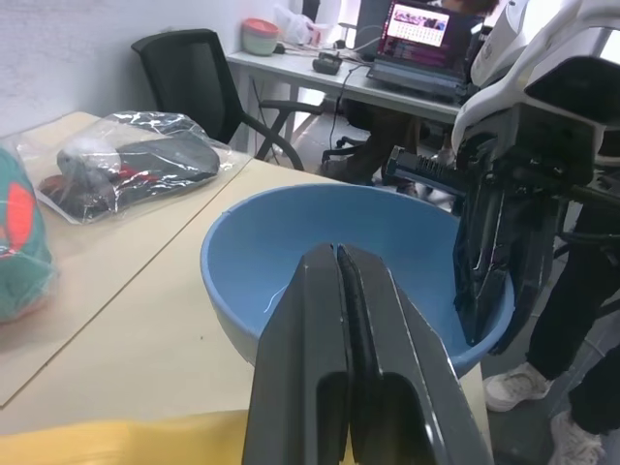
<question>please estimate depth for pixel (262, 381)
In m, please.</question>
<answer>0.062 m.</answer>
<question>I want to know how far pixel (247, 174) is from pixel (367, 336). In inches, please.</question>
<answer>23.8 in.</answer>
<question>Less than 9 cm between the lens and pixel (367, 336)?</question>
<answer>Yes.</answer>
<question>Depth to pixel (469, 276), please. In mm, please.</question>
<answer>157 mm.</answer>
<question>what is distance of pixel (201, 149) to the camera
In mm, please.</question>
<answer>616 mm.</answer>
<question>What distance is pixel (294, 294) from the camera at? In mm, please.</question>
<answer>71 mm.</answer>
